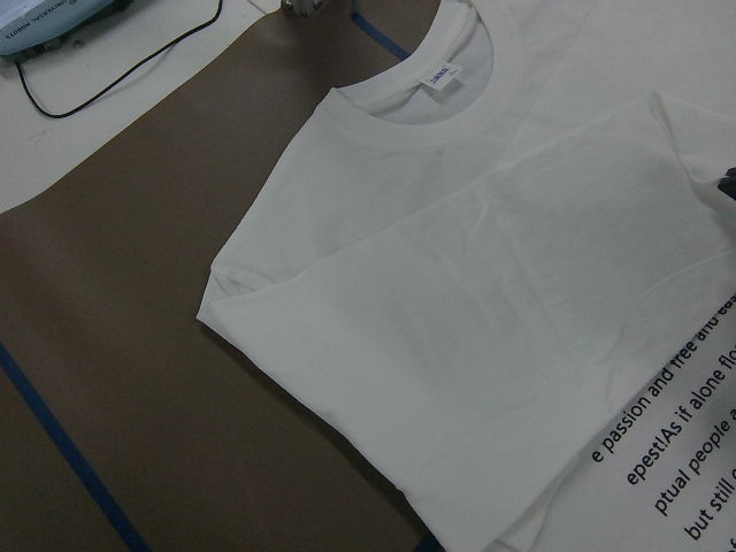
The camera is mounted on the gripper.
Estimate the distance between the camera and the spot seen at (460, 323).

Approx. 0.372 m

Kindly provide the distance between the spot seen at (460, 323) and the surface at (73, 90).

Approx. 0.535 m

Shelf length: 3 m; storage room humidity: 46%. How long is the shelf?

3 m

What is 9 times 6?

It's 54.

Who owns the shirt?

Can't tell from the photo.

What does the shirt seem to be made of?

It seems to be made of a soft woven or knitted fabric, perhaps cotton.

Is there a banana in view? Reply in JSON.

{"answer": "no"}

